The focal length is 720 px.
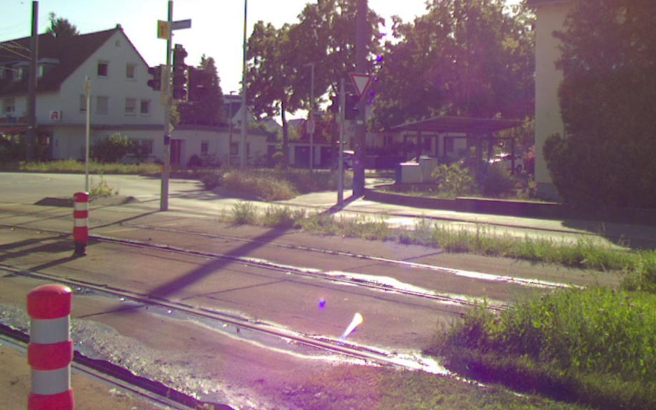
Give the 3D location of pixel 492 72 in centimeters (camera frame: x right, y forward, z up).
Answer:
(1098, 4664, 857)

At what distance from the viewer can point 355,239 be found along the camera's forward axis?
1147 centimetres

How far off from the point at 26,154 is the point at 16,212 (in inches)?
1393

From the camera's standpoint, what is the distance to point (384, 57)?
45870 millimetres

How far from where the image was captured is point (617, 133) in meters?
17.2

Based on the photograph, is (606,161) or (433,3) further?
(433,3)

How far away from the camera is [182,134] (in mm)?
56915

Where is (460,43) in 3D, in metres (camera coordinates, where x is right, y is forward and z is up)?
(9.08, 47.58, 10.67)

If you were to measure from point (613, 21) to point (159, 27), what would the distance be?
10974mm

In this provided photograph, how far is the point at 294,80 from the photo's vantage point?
1769 inches

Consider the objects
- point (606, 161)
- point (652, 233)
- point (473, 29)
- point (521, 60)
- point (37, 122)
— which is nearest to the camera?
point (652, 233)

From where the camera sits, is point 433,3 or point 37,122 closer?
point 433,3

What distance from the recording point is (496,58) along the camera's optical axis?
149ft

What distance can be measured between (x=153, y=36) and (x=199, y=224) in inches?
167

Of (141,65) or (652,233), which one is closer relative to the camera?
(652,233)

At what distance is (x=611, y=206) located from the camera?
17.3 meters

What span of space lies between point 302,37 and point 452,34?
1085 centimetres

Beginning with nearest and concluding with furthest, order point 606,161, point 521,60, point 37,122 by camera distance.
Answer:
point 606,161 < point 521,60 < point 37,122

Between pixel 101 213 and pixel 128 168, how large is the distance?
3012 cm

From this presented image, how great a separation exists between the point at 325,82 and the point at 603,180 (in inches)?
1173

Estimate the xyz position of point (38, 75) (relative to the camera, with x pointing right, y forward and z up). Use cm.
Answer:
(-2337, 5816, 1023)

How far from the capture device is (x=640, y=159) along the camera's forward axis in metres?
16.7

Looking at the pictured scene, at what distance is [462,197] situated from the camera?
76.4 ft
